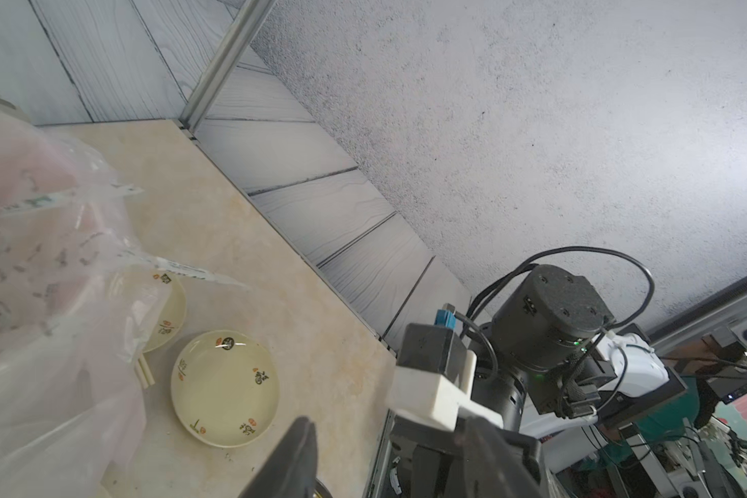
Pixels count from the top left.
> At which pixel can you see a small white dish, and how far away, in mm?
(224, 388), 460 mm
